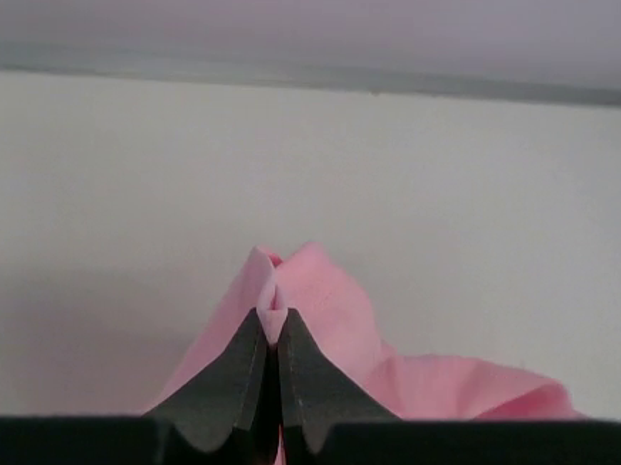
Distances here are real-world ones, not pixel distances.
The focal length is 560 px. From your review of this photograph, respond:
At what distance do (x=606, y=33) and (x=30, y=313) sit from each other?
0.601 meters

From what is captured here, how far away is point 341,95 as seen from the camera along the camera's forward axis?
56.1 cm

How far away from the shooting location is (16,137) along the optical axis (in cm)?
44.1

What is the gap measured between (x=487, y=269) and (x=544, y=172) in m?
0.143

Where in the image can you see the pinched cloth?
[314,292]

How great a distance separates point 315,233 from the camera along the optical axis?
508mm

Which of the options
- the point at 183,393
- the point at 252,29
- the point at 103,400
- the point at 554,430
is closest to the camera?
the point at 554,430

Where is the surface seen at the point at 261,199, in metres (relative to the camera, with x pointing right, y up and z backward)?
(-0.044, 0.029, -0.499)

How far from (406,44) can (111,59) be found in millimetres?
276

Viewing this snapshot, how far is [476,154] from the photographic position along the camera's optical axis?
0.597 meters

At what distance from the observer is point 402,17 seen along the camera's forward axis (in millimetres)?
503

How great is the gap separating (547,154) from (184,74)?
1.313 ft

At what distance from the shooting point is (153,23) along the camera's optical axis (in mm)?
457

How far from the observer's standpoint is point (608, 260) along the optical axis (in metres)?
0.620

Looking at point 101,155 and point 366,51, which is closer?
point 101,155

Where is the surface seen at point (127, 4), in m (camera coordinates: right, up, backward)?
(-0.142, 0.176, -0.429)

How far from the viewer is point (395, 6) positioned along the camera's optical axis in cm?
48.5

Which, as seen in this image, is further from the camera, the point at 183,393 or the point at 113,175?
the point at 113,175
